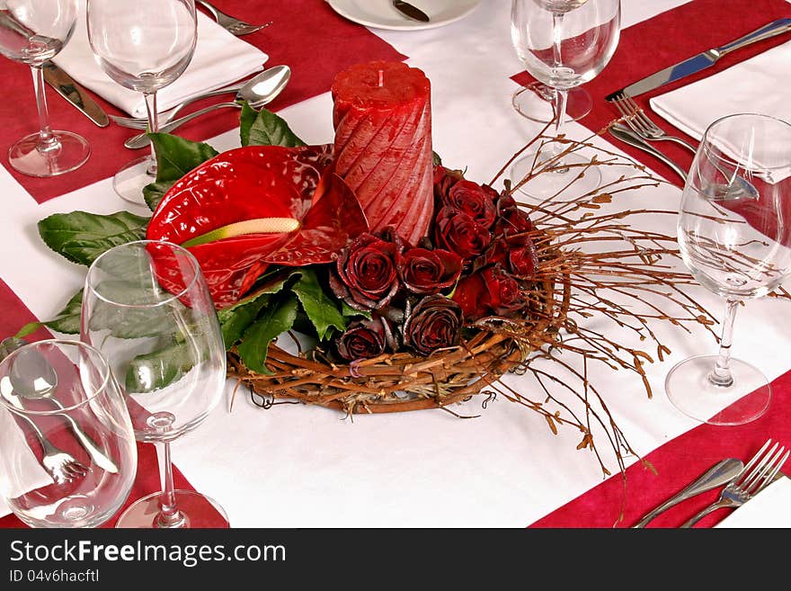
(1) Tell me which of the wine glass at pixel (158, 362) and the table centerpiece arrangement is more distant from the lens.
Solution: Probably the table centerpiece arrangement.
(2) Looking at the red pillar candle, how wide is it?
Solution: Maybe 71 mm.
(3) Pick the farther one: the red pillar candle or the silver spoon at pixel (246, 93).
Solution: I think the silver spoon.
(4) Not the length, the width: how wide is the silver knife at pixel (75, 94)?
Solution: Something like 18 mm.
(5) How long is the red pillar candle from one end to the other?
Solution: Maybe 131 mm.
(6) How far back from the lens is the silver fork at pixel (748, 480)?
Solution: Looks like 1132 mm.
